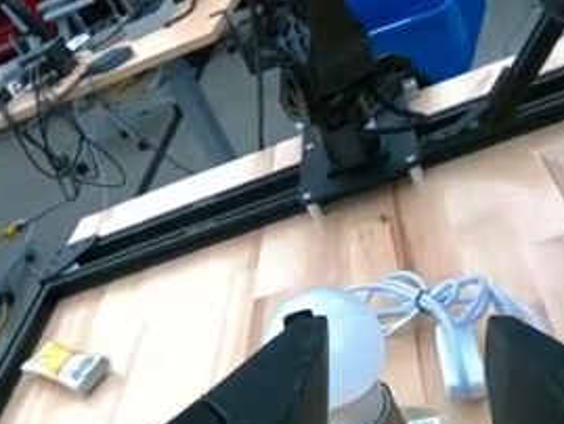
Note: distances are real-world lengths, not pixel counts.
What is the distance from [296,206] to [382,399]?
38.7cm

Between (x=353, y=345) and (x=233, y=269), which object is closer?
(x=353, y=345)

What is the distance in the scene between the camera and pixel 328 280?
582 millimetres

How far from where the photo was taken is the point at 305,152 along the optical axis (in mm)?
741

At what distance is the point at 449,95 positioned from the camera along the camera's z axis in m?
0.757

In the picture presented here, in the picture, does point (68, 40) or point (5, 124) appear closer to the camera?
point (5, 124)

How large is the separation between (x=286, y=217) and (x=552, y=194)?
0.271 meters

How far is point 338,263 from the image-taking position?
0.597 metres

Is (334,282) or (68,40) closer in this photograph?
(334,282)

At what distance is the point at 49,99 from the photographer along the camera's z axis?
6.405 feet

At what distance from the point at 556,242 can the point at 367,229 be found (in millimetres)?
180

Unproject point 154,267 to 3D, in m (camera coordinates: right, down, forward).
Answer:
(-0.134, 0.060, 0.739)

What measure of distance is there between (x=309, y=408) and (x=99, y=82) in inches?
75.45

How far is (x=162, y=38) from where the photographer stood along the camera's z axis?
1.955 metres

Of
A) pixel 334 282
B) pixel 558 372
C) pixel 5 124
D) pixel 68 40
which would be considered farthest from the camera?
pixel 68 40

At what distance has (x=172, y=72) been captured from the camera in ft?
7.281

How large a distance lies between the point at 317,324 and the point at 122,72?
6.110ft

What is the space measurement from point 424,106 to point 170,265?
1.082ft

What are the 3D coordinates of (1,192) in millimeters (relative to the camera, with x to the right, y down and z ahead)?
(-1557, -108, 3967)

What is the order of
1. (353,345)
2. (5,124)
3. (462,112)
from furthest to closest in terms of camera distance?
(5,124) > (462,112) > (353,345)

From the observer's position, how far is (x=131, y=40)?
2.073 m

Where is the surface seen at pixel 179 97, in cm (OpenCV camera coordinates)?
(-32.7, -37.2, 227.5)

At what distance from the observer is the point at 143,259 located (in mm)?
743
